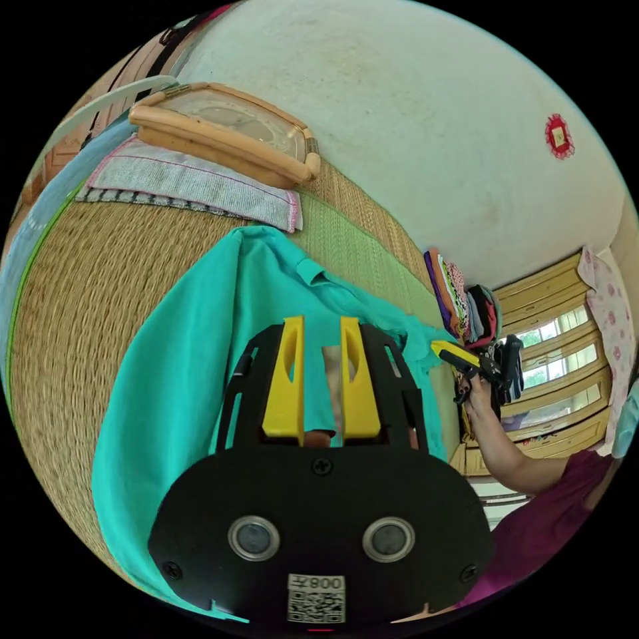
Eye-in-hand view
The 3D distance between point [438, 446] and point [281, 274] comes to 724mm.
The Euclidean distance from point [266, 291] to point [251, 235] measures 100mm.
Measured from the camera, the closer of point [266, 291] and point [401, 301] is point [266, 291].
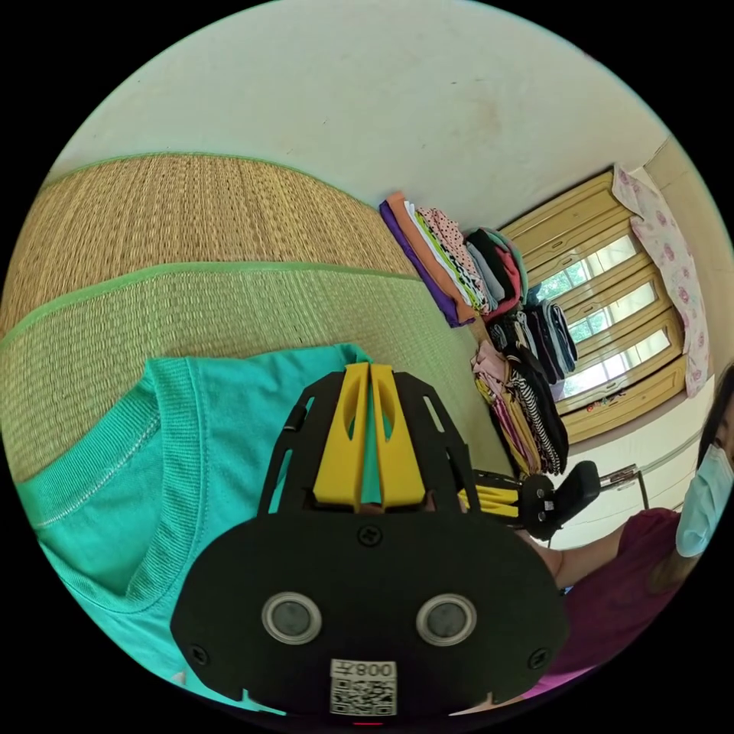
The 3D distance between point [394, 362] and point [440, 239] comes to 556mm.
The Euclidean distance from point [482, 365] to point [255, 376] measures 796mm.
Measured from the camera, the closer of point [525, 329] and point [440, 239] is point [440, 239].
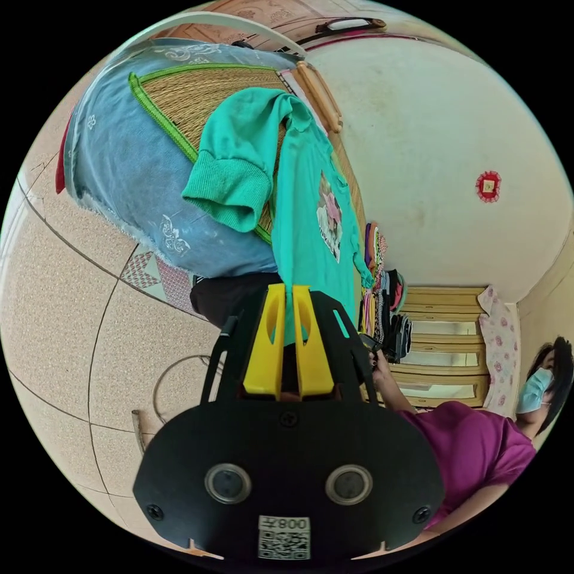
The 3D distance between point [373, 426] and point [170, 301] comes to 918mm.
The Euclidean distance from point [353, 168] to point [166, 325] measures 1723mm.
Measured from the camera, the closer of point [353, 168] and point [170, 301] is point [170, 301].
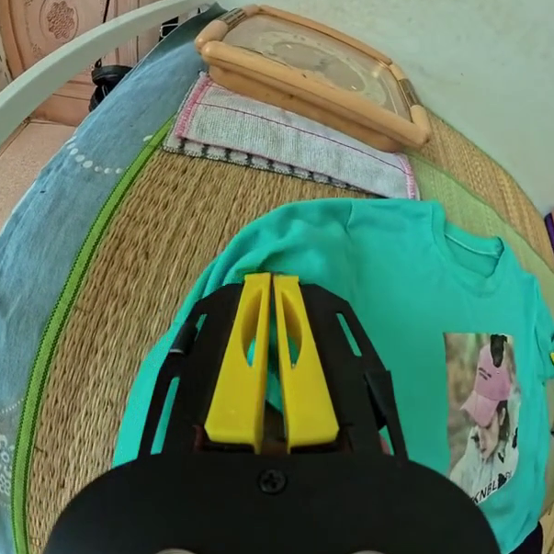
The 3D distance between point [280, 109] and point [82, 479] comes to 549mm.
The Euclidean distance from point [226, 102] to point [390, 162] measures 290mm.
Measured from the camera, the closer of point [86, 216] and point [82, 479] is point [82, 479].
